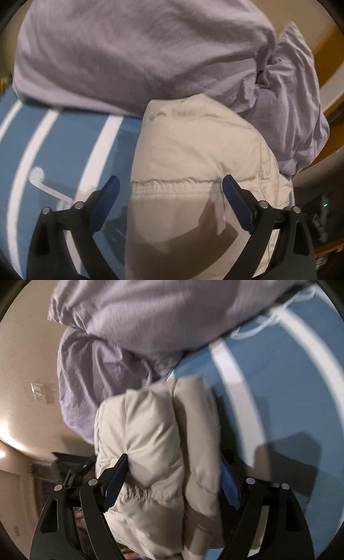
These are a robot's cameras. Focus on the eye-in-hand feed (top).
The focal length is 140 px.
### Give me the difference in range between the lilac duvet seen at (139,55) and the folded cream puffer jacket seen at (194,164), the first being farther. Use cm.
3.6cm

### How much extra distance from the camera does pixel (186,35) have compared with pixel (200,220), in cm?
4.9cm

### closer to camera: pixel (113,239) or pixel (88,145)?
pixel (113,239)

### How far into the scene is the blue striped bedspread seen at (62,147), counting from the camera, in cm?
16.2cm

### i need the depth for pixel (67,73)
Use cm.
14.5cm

